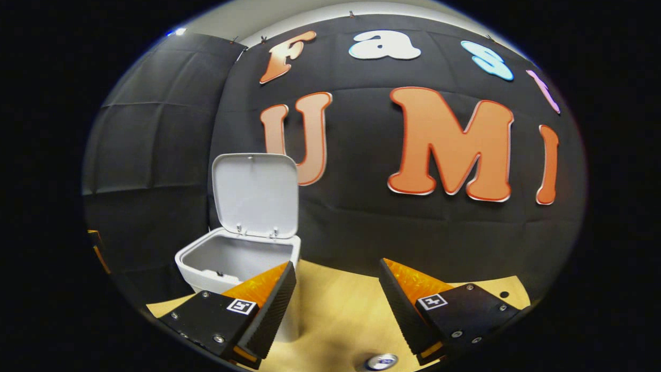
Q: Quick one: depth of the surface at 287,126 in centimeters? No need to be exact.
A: 51 centimetres
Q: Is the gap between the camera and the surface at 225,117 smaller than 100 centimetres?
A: Yep
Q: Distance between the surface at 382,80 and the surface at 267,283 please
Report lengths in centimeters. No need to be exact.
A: 53 centimetres
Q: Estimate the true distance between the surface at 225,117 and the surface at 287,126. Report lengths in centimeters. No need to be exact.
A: 41 centimetres
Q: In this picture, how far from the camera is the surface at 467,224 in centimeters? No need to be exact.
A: 33 centimetres
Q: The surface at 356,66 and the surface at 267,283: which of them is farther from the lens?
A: The surface at 356,66
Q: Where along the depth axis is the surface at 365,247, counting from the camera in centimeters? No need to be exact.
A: 49 centimetres
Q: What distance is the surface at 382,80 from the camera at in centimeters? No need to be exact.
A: 36 centimetres
